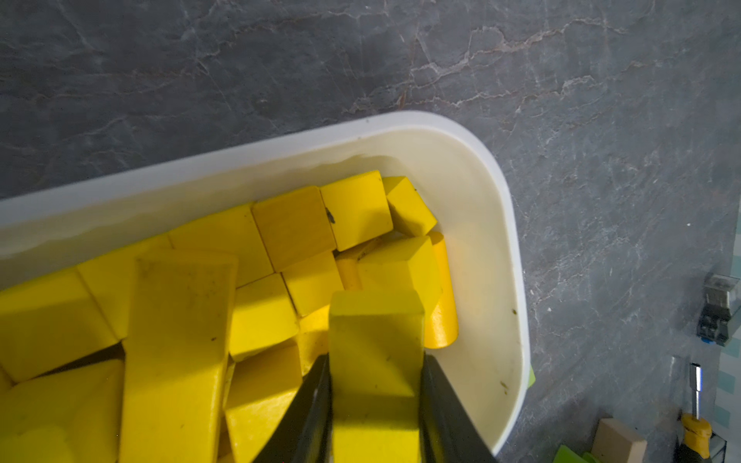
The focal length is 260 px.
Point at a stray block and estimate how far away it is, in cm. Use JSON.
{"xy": [291, 220], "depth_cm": 11.4}
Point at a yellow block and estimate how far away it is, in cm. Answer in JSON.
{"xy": [183, 294], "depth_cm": 9.2}
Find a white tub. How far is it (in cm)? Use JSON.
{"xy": [444, 158], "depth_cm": 11.1}
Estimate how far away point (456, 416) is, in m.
0.066
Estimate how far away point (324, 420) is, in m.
0.080
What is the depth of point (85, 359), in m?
0.097
